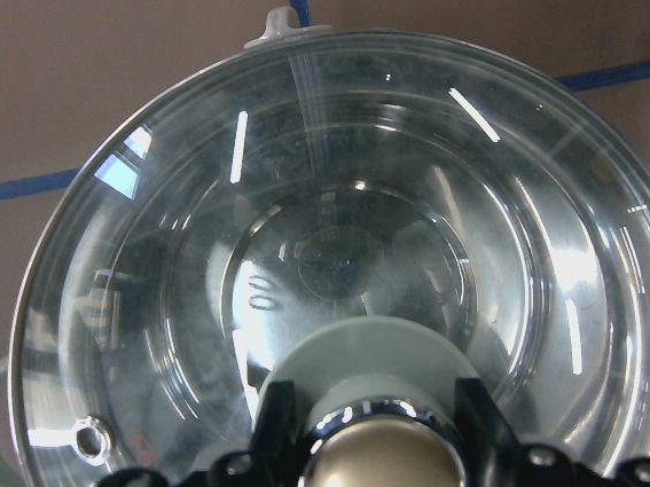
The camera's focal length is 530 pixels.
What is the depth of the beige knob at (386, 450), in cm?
13.2
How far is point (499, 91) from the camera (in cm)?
19.0
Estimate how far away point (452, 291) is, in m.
0.28
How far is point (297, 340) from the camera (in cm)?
27.2
